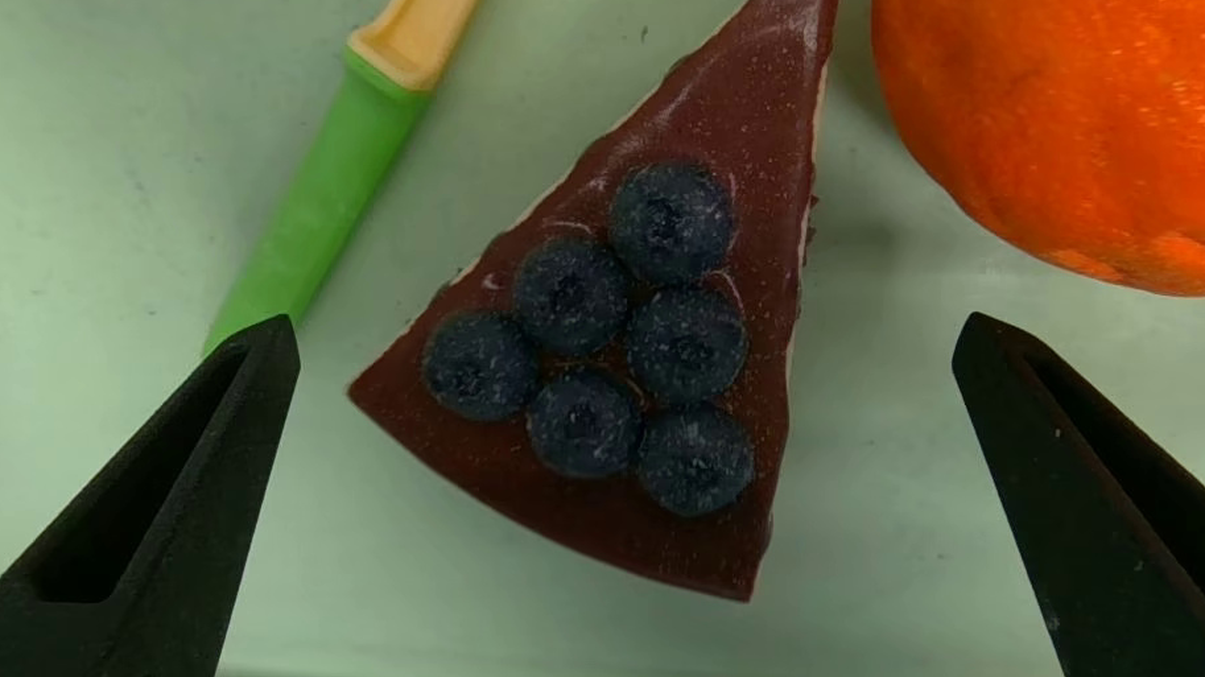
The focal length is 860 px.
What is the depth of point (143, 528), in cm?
8.7
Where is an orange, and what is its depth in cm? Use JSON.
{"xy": [1137, 83], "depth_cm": 7.5}
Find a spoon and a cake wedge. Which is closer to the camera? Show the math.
Spoon: pixel (333, 177), depth ≈ 15.6 cm
Cake wedge: pixel (635, 360), depth ≈ 11.4 cm
Compare the depths: 11.4 < 15.6
Answer: cake wedge
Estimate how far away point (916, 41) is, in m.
0.094
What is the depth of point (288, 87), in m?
0.163
